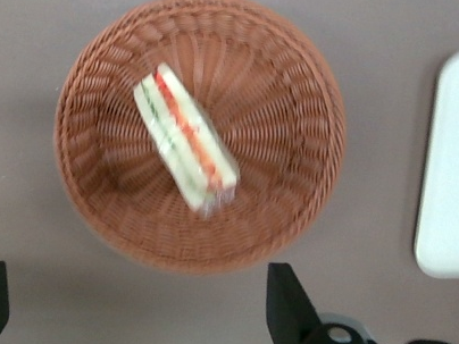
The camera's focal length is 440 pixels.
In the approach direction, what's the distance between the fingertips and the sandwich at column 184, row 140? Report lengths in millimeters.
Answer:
243 mm
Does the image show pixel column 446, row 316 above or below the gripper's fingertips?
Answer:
Below
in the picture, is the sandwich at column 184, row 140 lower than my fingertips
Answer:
No
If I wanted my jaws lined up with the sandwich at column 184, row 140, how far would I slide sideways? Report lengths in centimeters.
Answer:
Right by 2.4 cm
